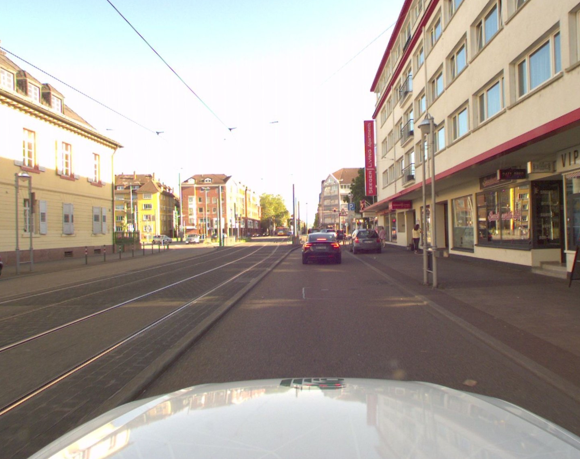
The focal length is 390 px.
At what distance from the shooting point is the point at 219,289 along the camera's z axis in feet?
33.0

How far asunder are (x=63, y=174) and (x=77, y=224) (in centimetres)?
348

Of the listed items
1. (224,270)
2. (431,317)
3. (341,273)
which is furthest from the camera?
(224,270)

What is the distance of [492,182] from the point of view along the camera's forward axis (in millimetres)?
13813

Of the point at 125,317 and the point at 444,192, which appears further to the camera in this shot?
the point at 444,192

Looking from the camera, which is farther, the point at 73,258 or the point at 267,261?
the point at 73,258

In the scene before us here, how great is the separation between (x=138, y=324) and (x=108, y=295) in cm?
356

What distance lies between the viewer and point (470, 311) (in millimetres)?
6988

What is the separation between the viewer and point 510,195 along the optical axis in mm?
14631

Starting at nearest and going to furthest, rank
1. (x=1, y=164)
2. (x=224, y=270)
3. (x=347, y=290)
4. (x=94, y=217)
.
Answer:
(x=347, y=290) < (x=224, y=270) < (x=1, y=164) < (x=94, y=217)

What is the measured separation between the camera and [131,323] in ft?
21.2

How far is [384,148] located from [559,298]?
100ft

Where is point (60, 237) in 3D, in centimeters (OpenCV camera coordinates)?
(-1477, 54, 2608)

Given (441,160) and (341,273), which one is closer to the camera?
(341,273)

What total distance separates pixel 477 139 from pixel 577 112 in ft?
28.4

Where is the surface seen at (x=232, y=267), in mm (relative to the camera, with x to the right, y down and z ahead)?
(-2353, 1583, 16465)

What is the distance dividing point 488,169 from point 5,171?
2360 centimetres

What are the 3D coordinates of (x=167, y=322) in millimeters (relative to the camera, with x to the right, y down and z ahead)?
(-1974, 1489, 6467)

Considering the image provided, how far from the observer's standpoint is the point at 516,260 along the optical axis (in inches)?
494

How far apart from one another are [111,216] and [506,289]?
3075 centimetres

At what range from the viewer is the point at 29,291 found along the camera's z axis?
11437 mm

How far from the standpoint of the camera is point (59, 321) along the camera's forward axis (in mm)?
6783

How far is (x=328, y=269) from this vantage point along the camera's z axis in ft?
50.8
